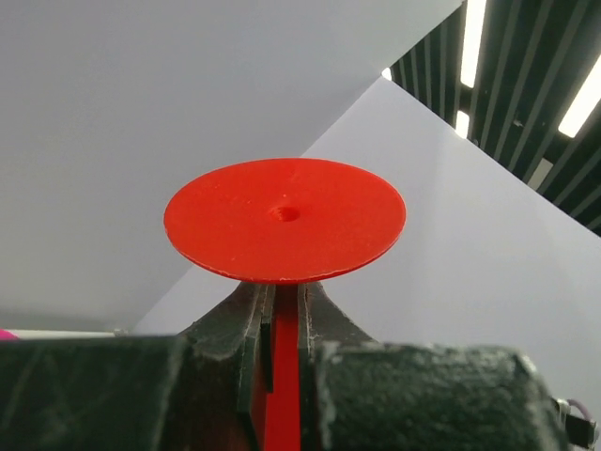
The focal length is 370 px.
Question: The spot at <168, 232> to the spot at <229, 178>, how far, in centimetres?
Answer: 3.7 cm

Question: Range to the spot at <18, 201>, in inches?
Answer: 21.9 in

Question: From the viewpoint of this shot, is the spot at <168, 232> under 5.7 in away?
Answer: Yes

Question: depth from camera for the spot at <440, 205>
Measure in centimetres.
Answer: 83.1 cm

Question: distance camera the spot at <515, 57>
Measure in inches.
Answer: 93.4 in

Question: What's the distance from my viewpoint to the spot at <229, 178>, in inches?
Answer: 5.4 in

